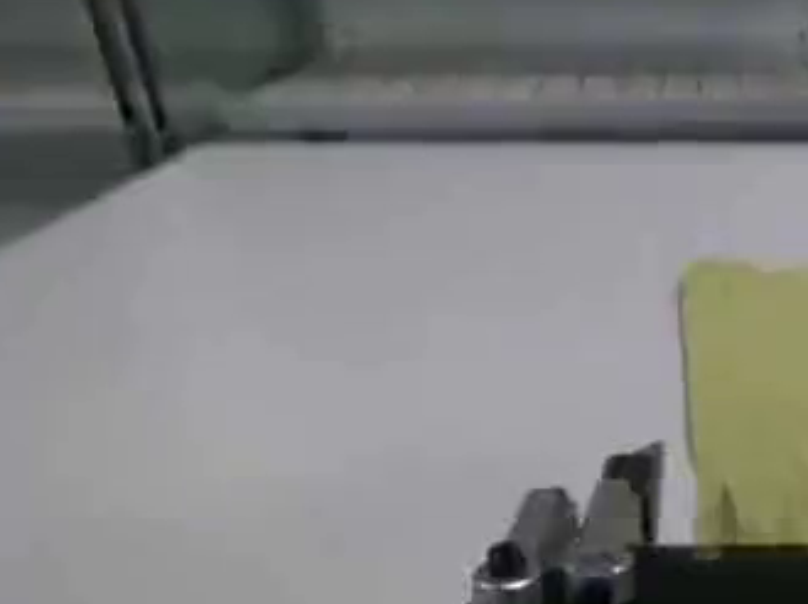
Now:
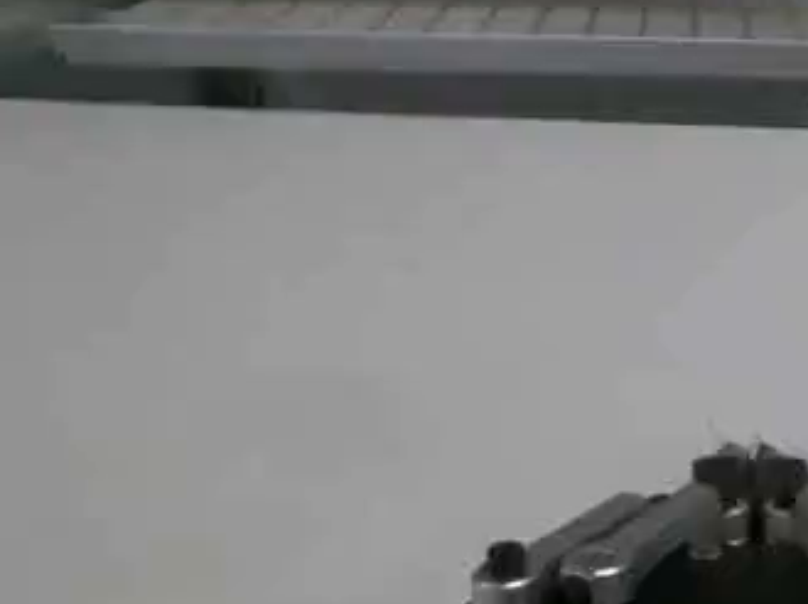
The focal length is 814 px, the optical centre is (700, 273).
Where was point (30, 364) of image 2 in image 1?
[369, 260]
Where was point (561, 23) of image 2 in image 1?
[595, 87]
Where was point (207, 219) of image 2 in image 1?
[422, 200]
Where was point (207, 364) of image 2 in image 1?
[457, 258]
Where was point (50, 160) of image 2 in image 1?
[313, 175]
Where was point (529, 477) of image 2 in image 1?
[630, 291]
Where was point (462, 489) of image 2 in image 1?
[600, 296]
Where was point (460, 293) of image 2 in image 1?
[578, 228]
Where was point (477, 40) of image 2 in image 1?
[535, 102]
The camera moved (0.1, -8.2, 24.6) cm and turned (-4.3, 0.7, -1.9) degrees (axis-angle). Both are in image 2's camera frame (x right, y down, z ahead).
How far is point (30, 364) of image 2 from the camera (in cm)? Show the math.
Match in image 1: (369, 260)
Lens distortion: too large to triangulate
Depth by eye ≈ 25.6 cm
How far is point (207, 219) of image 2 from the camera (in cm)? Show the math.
Match in image 1: (422, 200)
Lens distortion: small
Without the rotation = (422, 200) rotated by (4.3, -0.7, 1.9) degrees = (412, 128)
Parallax in x = 412 - 207 = 205 px
Pixels from centre = 412 - 700 = -288 px
Depth = (focal length × move right - pixels from centre × move ahead) / parallax = (814 × 0.1 - (-288) × 24.6) / 205 = (81.4 - (-7084.8)) / 205 = 7166.2 / 205 = 35.0 cm
